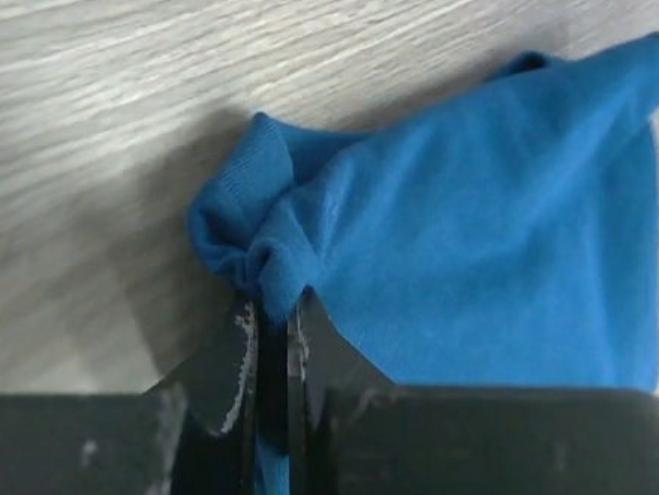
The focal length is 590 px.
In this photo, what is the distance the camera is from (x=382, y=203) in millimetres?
180

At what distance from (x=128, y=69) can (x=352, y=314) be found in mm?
93

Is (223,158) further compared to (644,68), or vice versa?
(644,68)

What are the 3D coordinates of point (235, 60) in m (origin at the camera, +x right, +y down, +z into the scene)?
(-0.026, -0.051, 0.157)

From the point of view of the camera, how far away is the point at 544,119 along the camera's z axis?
21.9 cm

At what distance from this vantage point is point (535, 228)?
0.225 metres

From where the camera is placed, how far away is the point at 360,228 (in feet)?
0.573

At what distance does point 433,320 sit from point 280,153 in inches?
3.14

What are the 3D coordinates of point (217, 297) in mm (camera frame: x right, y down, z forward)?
(-32, 14, 169)

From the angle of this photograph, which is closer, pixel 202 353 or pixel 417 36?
pixel 202 353

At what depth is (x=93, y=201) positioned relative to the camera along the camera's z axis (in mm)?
138

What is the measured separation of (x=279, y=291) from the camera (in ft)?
0.412

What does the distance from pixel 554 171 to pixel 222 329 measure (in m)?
0.159

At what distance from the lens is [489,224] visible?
0.681ft

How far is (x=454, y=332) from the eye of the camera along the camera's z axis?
0.203m

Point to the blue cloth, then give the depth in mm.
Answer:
(277, 251), 129 mm

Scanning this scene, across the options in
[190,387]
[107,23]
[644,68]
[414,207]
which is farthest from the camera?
[644,68]
